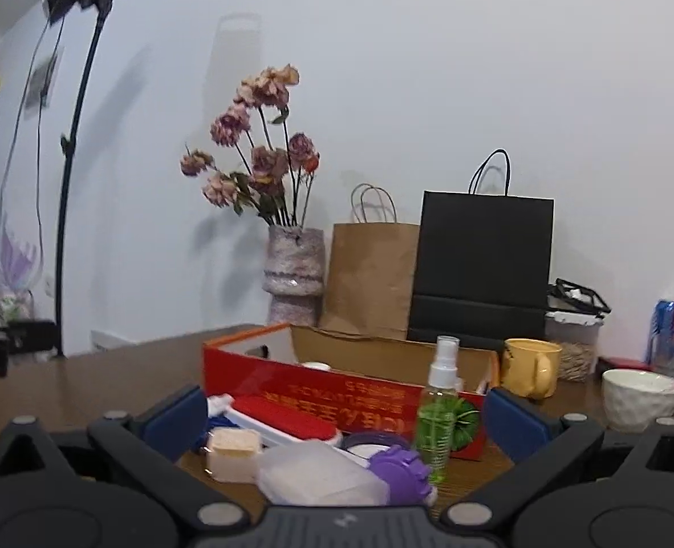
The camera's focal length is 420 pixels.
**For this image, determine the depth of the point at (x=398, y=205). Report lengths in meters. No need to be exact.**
0.92 meters

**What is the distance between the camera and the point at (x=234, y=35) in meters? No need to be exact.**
1.13 meters

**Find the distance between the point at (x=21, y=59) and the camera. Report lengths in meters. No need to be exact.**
1.91 meters

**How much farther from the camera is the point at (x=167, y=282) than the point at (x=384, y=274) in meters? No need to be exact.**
0.36 meters

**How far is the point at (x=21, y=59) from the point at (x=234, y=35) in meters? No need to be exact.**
2.01 meters

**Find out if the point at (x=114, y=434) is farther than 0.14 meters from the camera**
no

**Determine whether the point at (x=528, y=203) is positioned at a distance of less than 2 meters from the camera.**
yes

